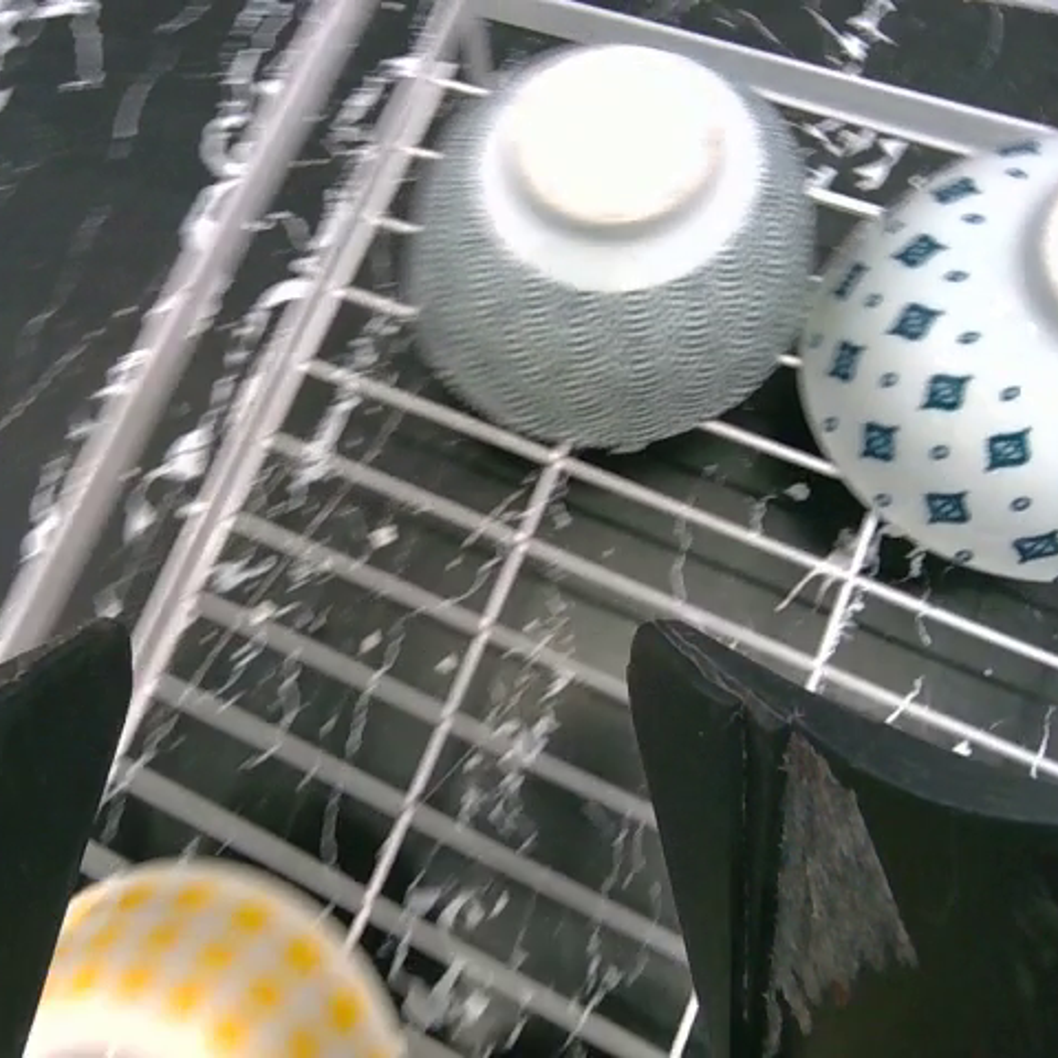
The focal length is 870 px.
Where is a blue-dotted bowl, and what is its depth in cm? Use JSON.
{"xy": [966, 342], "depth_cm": 19.2}
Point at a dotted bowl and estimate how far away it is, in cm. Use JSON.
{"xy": [197, 959], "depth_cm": 20.4}
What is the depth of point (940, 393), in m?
0.196
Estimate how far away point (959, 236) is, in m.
0.196
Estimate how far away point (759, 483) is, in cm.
28.1
